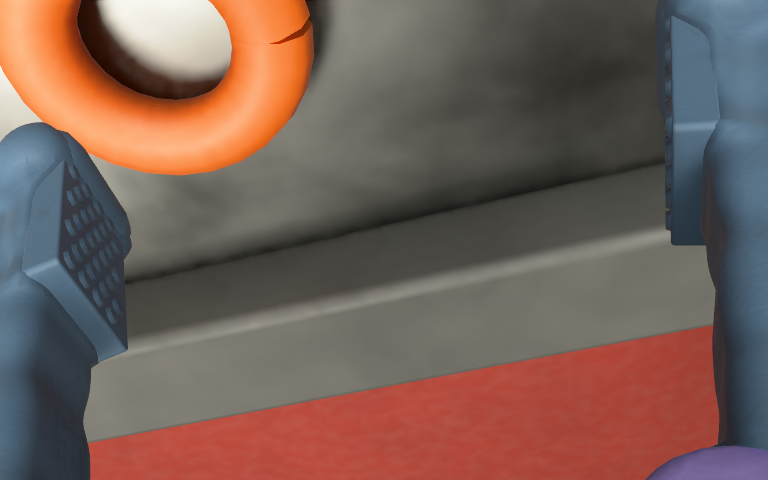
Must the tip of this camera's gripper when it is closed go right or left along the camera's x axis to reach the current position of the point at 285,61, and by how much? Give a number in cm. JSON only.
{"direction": "left", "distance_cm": 2.2}

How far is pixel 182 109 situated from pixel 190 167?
16 millimetres

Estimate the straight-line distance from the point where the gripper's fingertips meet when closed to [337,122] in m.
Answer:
0.10

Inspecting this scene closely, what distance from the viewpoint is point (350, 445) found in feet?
6.61

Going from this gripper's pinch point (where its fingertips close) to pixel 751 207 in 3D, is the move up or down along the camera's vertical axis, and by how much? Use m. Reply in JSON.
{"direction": "down", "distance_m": 0.020}

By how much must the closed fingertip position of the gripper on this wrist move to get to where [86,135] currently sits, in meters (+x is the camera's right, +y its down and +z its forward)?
(-0.078, -0.005, 0.069)

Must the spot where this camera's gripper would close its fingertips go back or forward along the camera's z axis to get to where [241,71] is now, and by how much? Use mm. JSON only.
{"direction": "forward", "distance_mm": 60}

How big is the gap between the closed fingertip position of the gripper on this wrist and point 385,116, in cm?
9.4

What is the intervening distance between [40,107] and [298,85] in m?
0.07

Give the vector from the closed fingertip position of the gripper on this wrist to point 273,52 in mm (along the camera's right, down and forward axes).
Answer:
(-25, -24, 53)

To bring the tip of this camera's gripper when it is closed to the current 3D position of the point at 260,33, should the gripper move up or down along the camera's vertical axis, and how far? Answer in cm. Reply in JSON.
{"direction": "up", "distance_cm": 2.8}

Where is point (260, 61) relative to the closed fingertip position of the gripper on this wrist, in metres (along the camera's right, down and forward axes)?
(-0.028, -0.023, 0.055)

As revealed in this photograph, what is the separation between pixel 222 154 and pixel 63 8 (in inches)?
2.12

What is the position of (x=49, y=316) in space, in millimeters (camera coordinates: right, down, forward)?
(-48, 11, 105)

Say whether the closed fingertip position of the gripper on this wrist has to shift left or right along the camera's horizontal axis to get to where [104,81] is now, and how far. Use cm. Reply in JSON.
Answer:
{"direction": "left", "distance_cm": 7.4}

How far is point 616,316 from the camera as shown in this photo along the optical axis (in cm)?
23.9

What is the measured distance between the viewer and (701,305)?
0.24 metres

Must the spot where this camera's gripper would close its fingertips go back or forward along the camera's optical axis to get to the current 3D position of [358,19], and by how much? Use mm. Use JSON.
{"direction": "forward", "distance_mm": 71}

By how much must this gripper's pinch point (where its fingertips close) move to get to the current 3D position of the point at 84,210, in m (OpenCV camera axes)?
(-0.047, 0.018, -0.010)

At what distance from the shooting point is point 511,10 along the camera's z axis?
0.20 m
